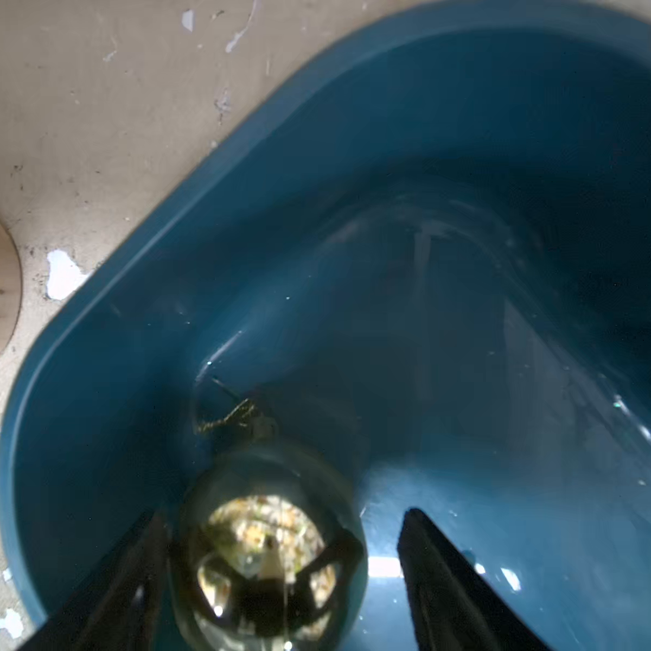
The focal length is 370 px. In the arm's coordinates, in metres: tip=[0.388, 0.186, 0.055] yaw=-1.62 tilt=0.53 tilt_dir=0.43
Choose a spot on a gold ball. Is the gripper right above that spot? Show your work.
Gold ball: at (267, 559)
Where the gripper would land: (283, 532)
Gap right in the picture: about -0.001 m
Gap up in the picture: about 0.000 m
Picture right, in the arm's axes = (cos(yaw), sin(yaw)) = (cos(-1.62), sin(-1.62)) = (-0.049, -0.999)
Picture up, in the arm's axes = (-sin(yaw), cos(yaw)) = (0.999, -0.049)
Move = gap right * picture right + gap up * picture up = -0.001 * (-0.049, -0.999) + 0.000 * (0.999, -0.049) = (0.000, 0.001) m
New position = tip + move = (0.388, 0.186) + (0.000, 0.001) = (0.388, 0.187) m
Distance to move = sqrt(0.000^2 + 0.001^2) = 0.001 m
Lined up (within 0.02 m)? 0.001 < 0.02, so yes
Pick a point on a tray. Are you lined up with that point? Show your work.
Tray: at (157, 271)
Where the gripper would land: (283, 532)
Gap right in the picture: about -0.027 m
Gap up in the picture: about 0.062 m
Picture right, in the arm's axes = (cos(yaw), sin(yaw)) = (cos(-1.62), sin(-1.62)) = (-0.049, -0.999)
Picture up, in the arm's axes = (-sin(yaw), cos(yaw)) = (0.999, -0.049)
Move = gap right * picture right + gap up * picture up = -0.027 * (-0.049, -0.999) + 0.062 * (0.999, -0.049) = (0.063, 0.024) m
New position = tip + move = (0.388, 0.186) + (0.063, 0.024) = (0.451, 0.210) m
Distance to move = sqrt(0.063^2 + 0.024^2) = 0.067 m
Lined up (within 0.02 m)? 0.067 >= 0.02, so no
